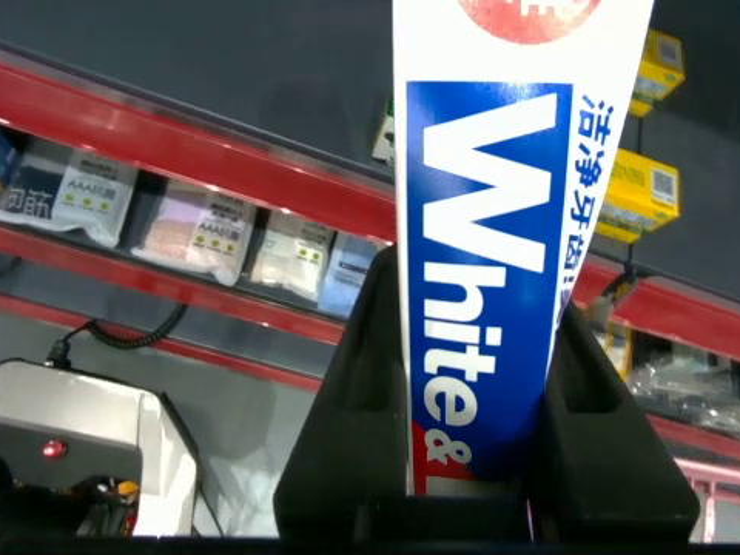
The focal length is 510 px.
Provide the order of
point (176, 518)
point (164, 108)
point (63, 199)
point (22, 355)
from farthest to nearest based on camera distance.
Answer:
point (22, 355) > point (176, 518) > point (63, 199) > point (164, 108)

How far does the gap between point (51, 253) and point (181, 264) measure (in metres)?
0.166

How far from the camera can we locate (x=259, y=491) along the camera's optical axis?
42.78 inches

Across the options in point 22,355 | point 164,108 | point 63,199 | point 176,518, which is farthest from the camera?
point 22,355

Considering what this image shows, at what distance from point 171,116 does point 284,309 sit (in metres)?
0.435

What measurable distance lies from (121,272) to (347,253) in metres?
0.299

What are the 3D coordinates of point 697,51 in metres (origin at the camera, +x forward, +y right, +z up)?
(0.407, 0.281, 0.195)

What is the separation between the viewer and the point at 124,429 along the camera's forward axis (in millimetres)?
898

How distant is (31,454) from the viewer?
87.6cm

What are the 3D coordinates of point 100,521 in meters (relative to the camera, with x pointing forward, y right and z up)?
(0.902, -0.458, -0.419)

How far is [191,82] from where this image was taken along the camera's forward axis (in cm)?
30.3

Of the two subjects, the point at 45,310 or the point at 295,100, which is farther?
the point at 45,310

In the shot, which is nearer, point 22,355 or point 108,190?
point 108,190

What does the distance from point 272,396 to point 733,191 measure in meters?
0.954

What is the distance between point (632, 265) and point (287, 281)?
46.8 centimetres

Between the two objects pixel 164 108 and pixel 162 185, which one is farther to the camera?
pixel 162 185

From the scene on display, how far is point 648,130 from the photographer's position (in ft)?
1.214

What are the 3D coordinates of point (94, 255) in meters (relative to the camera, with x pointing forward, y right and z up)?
(0.674, -0.349, 0.029)

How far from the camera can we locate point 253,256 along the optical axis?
703 mm

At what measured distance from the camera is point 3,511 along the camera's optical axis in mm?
866

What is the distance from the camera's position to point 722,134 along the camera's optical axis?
38.7 centimetres

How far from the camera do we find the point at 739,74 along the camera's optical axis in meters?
0.410

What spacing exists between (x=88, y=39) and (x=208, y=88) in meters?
0.069
